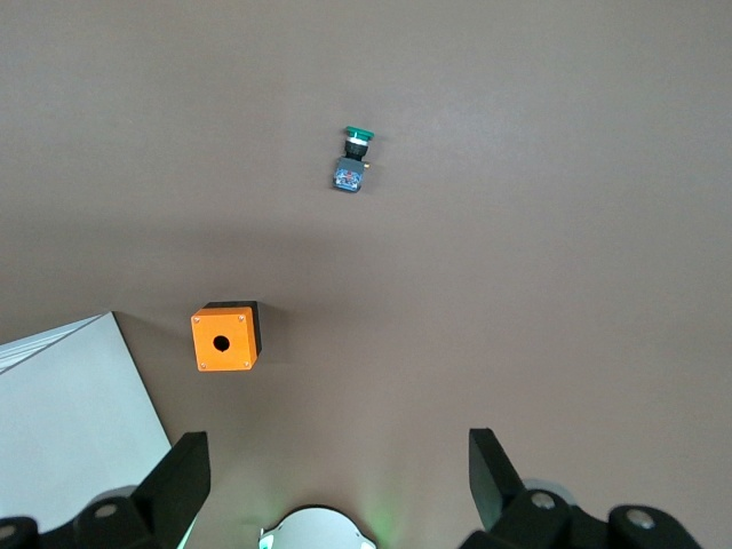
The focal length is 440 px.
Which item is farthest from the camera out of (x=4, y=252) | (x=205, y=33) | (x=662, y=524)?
(x=4, y=252)

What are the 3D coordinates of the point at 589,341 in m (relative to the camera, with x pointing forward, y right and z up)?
(0.643, 0.323, -0.095)

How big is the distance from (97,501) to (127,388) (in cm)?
58.9

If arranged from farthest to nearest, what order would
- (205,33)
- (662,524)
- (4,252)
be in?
(4,252) → (205,33) → (662,524)

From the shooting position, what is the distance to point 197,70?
22.01 inches

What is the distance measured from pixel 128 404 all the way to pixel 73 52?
0.466 metres

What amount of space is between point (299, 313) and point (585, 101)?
0.475 meters

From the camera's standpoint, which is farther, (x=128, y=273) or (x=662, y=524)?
(x=128, y=273)

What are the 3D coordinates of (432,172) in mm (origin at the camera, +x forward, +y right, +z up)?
(587, 85, 138)

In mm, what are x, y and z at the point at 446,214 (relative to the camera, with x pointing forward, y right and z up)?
(600, 106, 84)

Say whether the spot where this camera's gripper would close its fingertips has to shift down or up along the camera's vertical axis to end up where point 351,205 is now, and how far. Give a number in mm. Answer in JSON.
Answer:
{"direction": "up", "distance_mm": 156}

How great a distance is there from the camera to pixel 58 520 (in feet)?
1.454

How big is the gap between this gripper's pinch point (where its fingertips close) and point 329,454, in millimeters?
573

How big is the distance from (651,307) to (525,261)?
199mm

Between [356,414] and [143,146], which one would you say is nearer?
[143,146]

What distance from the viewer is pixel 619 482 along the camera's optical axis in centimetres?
69.9

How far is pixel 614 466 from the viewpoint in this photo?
2.272ft

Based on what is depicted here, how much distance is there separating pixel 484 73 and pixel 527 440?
0.536 metres

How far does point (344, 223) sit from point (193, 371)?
12.45 inches

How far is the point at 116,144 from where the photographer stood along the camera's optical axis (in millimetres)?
582

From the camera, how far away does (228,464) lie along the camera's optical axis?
696 mm

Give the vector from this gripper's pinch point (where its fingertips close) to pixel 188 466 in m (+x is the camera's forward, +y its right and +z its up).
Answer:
(-0.031, -0.044, 0.003)

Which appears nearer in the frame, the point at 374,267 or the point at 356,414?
the point at 374,267

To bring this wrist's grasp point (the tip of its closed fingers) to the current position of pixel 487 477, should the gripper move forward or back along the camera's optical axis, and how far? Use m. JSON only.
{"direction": "back", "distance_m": 0.040}

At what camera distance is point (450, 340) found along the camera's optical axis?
64.4 cm

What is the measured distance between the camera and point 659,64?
55.3 cm

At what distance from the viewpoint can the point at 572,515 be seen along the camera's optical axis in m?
0.100
